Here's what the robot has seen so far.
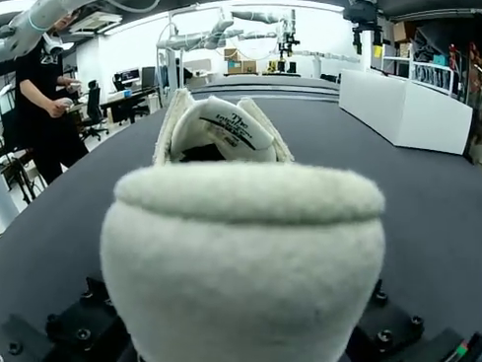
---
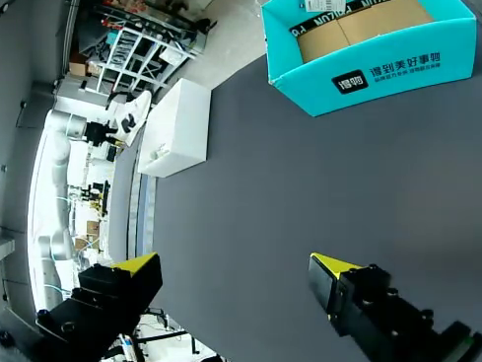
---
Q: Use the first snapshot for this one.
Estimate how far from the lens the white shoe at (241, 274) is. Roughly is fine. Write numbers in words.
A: Four centimetres.
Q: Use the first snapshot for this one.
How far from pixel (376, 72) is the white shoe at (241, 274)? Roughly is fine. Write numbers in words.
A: Three hundred eighty-seven centimetres.
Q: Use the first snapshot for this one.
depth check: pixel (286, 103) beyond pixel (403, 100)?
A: Yes.
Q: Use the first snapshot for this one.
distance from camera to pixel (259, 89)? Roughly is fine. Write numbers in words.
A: One hundred ten centimetres.
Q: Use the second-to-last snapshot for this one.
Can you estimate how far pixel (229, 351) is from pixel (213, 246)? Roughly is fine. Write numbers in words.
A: Three centimetres.
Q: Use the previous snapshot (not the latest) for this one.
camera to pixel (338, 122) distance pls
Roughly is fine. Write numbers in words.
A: Forty-eight centimetres.
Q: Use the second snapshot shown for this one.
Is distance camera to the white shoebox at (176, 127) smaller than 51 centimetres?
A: No.
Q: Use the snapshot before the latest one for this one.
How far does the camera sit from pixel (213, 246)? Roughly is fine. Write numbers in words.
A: Four centimetres.
